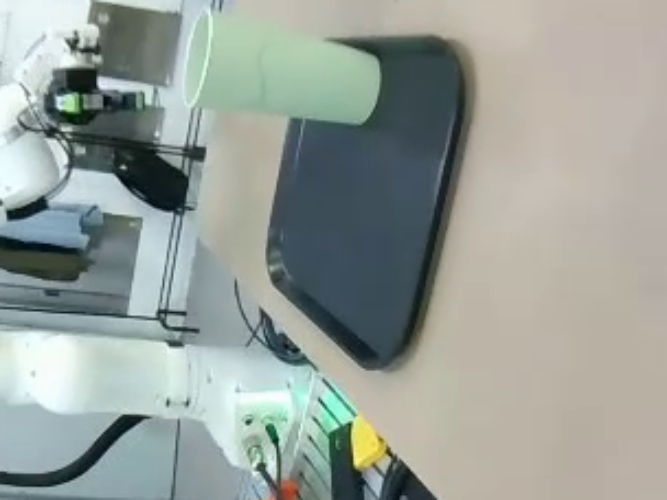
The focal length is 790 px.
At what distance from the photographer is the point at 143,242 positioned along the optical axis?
4487mm

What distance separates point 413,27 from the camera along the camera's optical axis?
0.652 meters

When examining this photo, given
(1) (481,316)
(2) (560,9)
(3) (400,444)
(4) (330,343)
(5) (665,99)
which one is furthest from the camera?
(4) (330,343)

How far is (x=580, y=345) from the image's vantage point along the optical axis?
0.426 m

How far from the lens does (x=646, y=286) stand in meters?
0.386

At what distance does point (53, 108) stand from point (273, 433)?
22.04 inches

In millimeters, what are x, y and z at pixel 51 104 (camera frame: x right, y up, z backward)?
(-398, 214, -1078)

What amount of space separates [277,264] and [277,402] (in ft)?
1.008

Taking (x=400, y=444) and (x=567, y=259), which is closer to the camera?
(x=567, y=259)

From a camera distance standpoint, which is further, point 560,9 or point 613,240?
point 560,9

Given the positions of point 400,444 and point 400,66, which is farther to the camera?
point 400,66

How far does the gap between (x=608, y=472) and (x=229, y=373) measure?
774 millimetres

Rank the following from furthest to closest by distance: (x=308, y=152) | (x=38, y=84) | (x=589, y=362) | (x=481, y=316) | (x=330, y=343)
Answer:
(x=38, y=84), (x=308, y=152), (x=330, y=343), (x=481, y=316), (x=589, y=362)

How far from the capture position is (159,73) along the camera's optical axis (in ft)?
14.228

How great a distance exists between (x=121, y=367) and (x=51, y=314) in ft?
11.755

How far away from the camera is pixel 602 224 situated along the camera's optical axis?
0.423 m

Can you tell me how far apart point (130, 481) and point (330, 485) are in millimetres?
4258

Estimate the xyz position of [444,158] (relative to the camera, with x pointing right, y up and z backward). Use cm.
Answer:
(8.0, 6.5, -56.5)

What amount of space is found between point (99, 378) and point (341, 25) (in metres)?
0.556

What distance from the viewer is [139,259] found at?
4496 millimetres

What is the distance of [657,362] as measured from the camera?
1.219 ft

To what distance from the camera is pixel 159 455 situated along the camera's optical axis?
4921 mm

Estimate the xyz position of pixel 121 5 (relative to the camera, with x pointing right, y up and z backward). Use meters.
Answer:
(-1.147, 1.378, -4.188)
